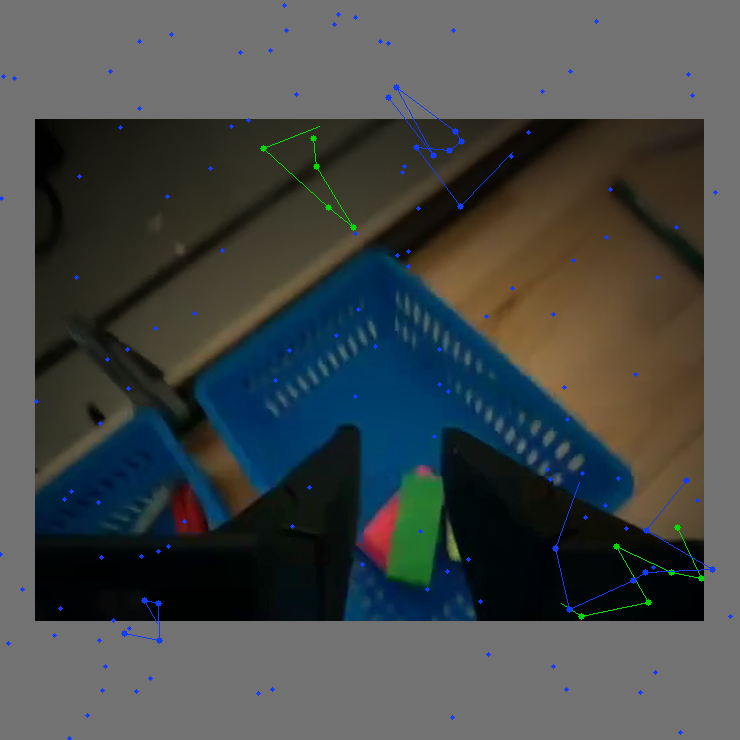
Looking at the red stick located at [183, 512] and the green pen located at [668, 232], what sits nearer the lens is the red stick.
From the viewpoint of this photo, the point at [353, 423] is 24.3 centimeters away.
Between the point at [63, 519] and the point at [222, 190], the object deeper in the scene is the point at [222, 190].
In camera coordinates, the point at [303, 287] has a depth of 26.9 centimeters.
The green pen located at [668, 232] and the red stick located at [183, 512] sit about 31.2 centimeters from each other.
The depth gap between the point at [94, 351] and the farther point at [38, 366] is 113.2 centimeters.
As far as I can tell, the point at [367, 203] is 144.6 centimeters from the camera.
